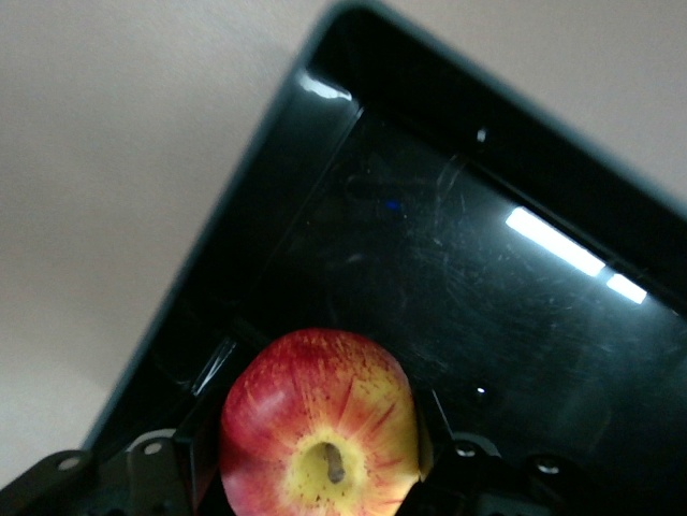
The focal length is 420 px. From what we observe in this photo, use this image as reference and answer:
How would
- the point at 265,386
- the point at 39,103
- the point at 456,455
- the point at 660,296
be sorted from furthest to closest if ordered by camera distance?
the point at 39,103, the point at 660,296, the point at 265,386, the point at 456,455

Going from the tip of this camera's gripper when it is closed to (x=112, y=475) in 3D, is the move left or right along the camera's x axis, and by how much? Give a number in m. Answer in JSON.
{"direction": "left", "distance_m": 0.051}

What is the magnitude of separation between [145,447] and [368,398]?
2.53 inches

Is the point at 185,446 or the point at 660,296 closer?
the point at 185,446

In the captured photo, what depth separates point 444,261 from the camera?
237 millimetres

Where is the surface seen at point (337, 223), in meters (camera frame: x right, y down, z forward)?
(-0.005, -0.023, 0.241)

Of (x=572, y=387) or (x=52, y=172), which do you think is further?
(x=52, y=172)

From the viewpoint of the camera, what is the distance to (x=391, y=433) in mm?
128

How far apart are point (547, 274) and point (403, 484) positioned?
0.498 feet

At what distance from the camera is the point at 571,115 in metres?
0.22

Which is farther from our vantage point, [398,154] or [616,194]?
[398,154]

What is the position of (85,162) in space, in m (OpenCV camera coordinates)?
(-0.164, -0.062, 0.258)

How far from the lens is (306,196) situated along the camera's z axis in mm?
236

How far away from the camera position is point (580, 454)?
24.6 centimetres

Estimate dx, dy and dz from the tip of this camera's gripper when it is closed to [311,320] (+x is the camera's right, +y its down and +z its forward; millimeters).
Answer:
(-11, -27, 89)

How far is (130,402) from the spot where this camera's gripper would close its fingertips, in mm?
87

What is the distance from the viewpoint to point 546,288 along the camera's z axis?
23.2cm

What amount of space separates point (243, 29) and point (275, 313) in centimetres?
16.4

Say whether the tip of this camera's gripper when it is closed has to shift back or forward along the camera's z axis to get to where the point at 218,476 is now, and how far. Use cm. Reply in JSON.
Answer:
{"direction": "forward", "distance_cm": 6.8}

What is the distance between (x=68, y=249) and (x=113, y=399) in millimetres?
150

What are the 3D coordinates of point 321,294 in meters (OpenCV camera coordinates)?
(-0.015, 0.019, 0.249)

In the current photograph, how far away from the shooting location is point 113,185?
0.26 m

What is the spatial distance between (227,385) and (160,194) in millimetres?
128

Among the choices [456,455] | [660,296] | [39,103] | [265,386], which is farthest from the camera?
[39,103]

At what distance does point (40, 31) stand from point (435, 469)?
0.32 meters

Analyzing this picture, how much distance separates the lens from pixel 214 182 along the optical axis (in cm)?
24.9

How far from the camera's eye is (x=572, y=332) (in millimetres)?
234
